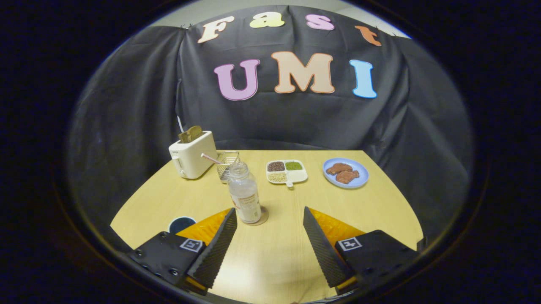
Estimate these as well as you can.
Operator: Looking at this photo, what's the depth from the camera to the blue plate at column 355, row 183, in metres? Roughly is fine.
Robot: About 0.45 m from the camera.
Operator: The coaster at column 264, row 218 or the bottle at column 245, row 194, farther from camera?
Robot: The coaster is more distant.
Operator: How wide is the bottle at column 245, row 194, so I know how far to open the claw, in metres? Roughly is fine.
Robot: Best guess: 0.06 m.
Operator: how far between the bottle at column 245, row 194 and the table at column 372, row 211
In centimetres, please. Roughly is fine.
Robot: Roughly 39 cm in a straight line.
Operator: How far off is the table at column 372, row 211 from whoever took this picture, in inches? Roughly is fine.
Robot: The depth is 13 in.
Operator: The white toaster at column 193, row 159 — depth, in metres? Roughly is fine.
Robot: That's 0.49 m.
